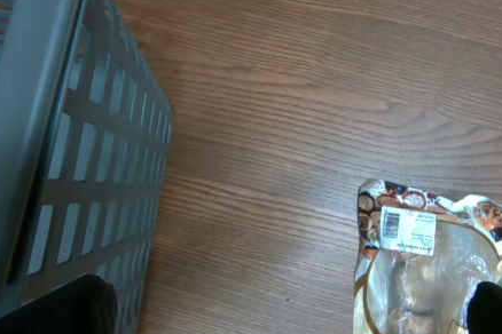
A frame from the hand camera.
[request] The white barcode label located at (408, 224) sideways from the fingers: how far, in centimeters? Leave out the unit. Use signs: + is left.
[reply] -11.0
[request] does the grey basket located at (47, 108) fall within 3.7cm of gripper tips
[reply] no
[request] What is the forward (approach-axis) distance from the jaw tips to the white barcode label located at (408, 224), in centimeters? Leave out the unit.
[reply] 21.4
